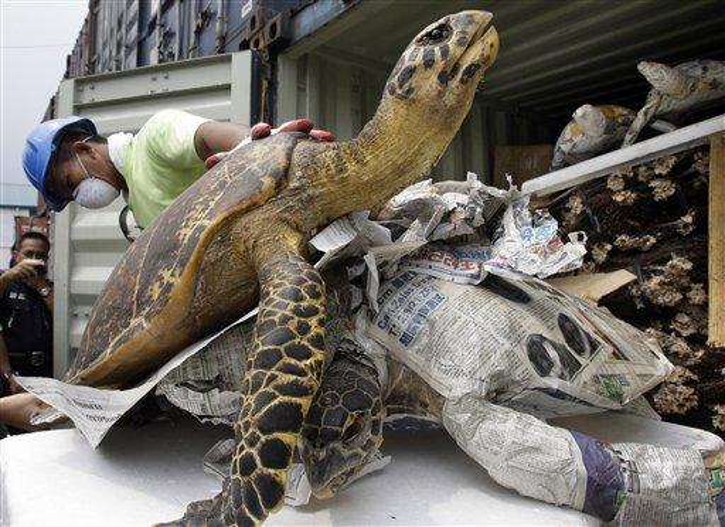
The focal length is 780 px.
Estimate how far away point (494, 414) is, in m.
1.392
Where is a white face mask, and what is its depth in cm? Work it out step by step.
Location: (94, 190)
Endpoints: (75, 156), (109, 204)
Apparent size = √((109 - 75)² + (204 - 156)²) = 59 px
Physical size ≈ 17.7 cm
Depth = focal length · physical size / apparent size = 780 · 17.7 / 59 = 234.0 cm
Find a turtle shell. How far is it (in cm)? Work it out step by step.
Location: (180, 272)
Endpoints: (92, 383), (288, 133)
Apparent size = √((288 - 92)² + (383 - 133)²) = 318 px
Physical size ≈ 62.9 cm
Depth = focal length · physical size / apparent size = 780 · 62.9 / 318 = 154.3 cm
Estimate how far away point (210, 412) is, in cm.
152.3
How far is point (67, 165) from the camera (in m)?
2.333
